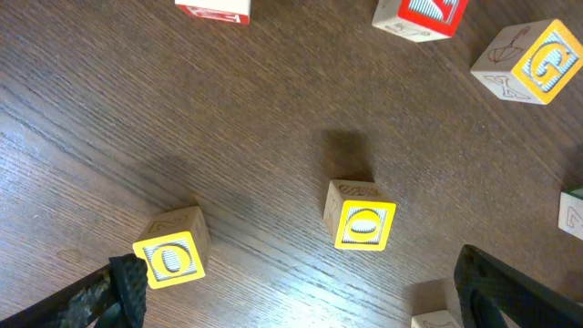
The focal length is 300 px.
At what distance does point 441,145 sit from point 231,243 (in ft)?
0.487

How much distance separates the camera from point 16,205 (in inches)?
6.59

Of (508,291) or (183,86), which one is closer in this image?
(508,291)

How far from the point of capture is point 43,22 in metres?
0.143

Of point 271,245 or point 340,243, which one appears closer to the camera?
point 340,243

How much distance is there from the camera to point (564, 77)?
15.0 cm

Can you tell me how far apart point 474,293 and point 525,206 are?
0.172 meters

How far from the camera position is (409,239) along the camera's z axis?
20.7 cm

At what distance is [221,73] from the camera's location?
6.28 inches

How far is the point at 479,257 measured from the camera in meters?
0.084

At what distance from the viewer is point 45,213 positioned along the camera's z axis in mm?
171

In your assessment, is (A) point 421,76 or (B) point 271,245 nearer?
(A) point 421,76

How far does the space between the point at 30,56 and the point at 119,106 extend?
4.6 centimetres

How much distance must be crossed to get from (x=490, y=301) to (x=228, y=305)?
0.567 feet

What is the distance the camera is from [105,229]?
17.8 cm

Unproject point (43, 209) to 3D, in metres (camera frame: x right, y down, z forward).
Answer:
(-0.144, 0.026, 0.170)

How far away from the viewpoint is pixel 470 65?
17.4 cm

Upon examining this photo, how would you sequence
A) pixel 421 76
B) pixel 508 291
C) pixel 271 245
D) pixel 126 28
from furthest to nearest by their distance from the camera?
pixel 271 245 > pixel 421 76 > pixel 126 28 > pixel 508 291

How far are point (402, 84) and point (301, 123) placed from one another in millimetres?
63

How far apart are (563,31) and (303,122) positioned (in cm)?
13.4

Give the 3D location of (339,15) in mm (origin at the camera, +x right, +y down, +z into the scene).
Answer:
(26, -80, 158)

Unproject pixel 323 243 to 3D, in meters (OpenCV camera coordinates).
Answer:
(0.022, 0.053, 0.200)

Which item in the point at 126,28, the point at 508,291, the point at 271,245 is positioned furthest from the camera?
the point at 271,245
